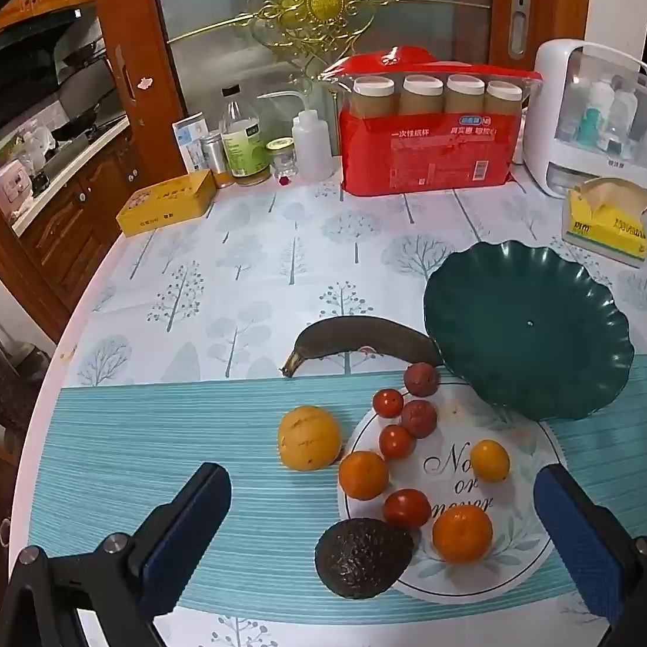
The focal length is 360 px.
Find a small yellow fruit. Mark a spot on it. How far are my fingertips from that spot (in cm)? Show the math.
Where the fingertips would meet: at (377, 458), depth ≈ 13.1 cm
Small yellow fruit: at (309, 434), depth ≈ 26.7 cm
Forward = object depth - fingertip depth = 26.7 - 13.1 = 13.6 cm
Right of the fingertips ≈ -5.1 cm
Down from the fingertips ≈ 1.8 cm
Total distance = √(forward² + right² + down²) = √(13.6² + (-5.1)² + 1.8²) = 14.6 cm
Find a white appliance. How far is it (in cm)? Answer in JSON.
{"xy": [603, 116], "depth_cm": 42.4}
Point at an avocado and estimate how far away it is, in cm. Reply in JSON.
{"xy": [362, 556], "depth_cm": 21.5}
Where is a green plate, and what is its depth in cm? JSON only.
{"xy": [519, 320], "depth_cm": 37.5}
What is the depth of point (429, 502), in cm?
28.2
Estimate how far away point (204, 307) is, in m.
0.412
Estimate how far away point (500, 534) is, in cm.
26.3
